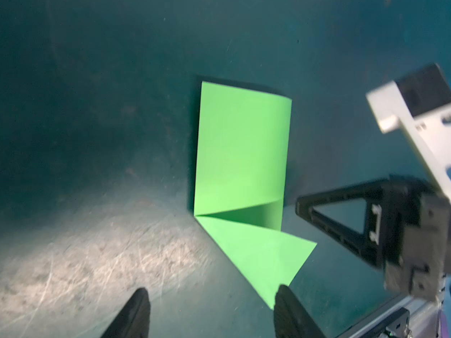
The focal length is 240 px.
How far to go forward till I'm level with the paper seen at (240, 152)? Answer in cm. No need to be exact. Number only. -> 13
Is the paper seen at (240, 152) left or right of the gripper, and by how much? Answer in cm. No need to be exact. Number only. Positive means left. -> -3
